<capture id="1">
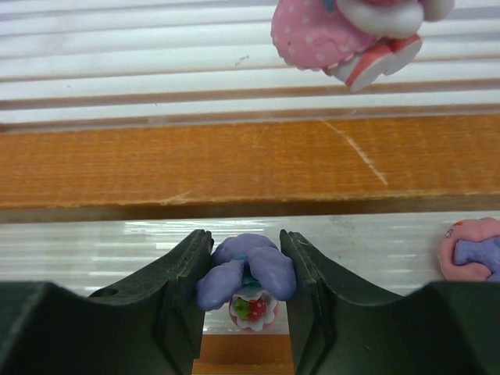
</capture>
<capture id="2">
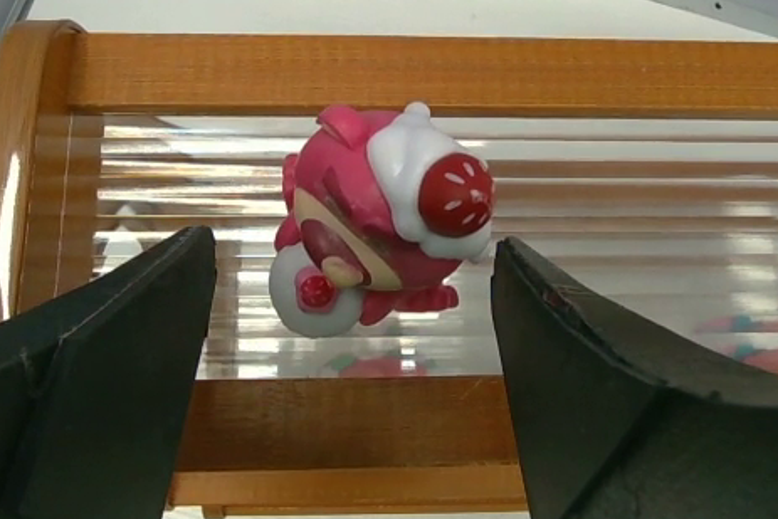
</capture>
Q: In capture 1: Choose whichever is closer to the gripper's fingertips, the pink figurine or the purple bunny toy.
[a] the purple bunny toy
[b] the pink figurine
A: [a] the purple bunny toy
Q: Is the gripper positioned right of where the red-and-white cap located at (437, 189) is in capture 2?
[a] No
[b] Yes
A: [a] No
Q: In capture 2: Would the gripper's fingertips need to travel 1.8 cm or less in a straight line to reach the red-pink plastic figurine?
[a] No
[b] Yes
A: [a] No
